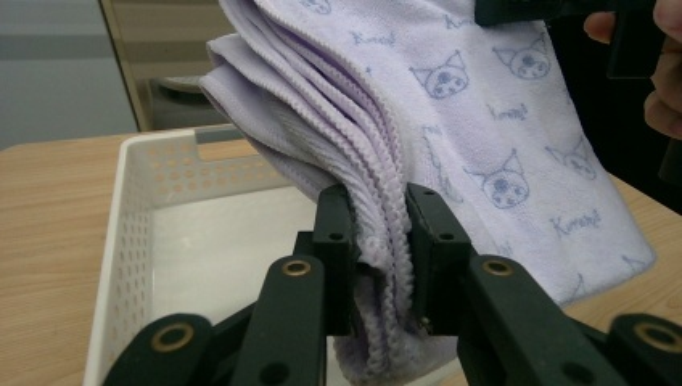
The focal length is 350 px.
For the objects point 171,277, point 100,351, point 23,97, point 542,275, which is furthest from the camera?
point 23,97

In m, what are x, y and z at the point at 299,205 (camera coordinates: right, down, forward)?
(-0.048, 0.014, 0.404)

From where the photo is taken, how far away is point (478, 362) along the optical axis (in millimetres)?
72

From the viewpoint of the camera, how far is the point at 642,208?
18.37 inches

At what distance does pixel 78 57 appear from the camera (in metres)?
1.118

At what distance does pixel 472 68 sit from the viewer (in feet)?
0.608

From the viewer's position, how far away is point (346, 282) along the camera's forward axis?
7.8 cm

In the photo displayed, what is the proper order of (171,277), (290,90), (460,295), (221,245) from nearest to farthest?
1. (460,295)
2. (290,90)
3. (171,277)
4. (221,245)

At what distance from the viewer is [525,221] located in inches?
6.55

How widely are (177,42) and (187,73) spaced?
11.6 centimetres

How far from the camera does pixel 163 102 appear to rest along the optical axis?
5.805 feet

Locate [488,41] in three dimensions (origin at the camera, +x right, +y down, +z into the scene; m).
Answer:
(0.081, -0.084, 0.192)

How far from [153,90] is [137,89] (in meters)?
0.617

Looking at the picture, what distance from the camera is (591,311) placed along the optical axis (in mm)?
323

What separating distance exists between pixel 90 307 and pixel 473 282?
1.058ft

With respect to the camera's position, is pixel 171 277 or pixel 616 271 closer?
pixel 616 271

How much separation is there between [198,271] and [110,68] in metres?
1.192

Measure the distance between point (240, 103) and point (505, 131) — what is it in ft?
0.431

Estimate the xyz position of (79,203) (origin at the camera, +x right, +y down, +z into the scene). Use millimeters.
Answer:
(-284, 11, 375)

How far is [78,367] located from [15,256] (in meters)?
0.144

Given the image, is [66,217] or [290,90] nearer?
[290,90]

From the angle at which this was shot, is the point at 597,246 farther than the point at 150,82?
No

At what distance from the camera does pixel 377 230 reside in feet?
0.309
